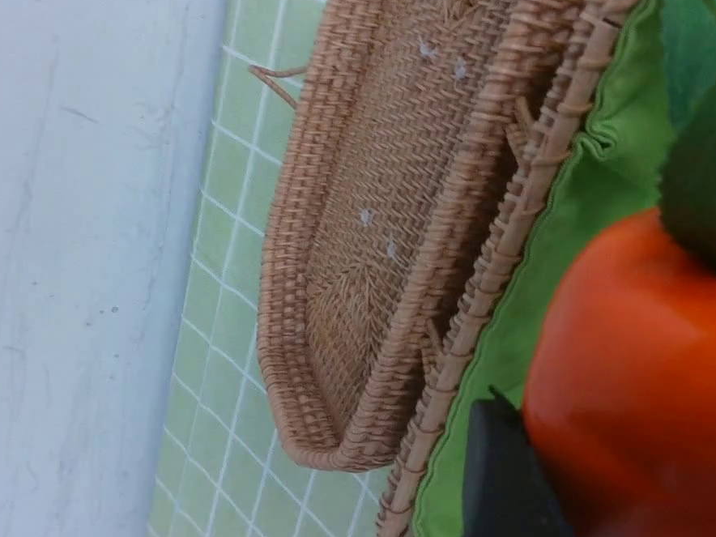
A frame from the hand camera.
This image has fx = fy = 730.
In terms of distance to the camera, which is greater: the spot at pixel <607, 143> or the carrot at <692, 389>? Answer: It would be the spot at pixel <607, 143>.
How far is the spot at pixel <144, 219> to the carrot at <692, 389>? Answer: Close to 0.467 m.
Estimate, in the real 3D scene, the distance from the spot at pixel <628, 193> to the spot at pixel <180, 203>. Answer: Around 0.393 m.
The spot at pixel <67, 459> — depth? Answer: 0.544 m or so.
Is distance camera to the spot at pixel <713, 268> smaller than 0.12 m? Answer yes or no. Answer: yes
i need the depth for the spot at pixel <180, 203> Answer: Somewhere near 0.517 m.
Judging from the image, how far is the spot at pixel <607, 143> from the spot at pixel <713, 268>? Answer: 0.094 m or so.
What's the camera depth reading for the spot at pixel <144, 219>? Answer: 0.503 m or so.
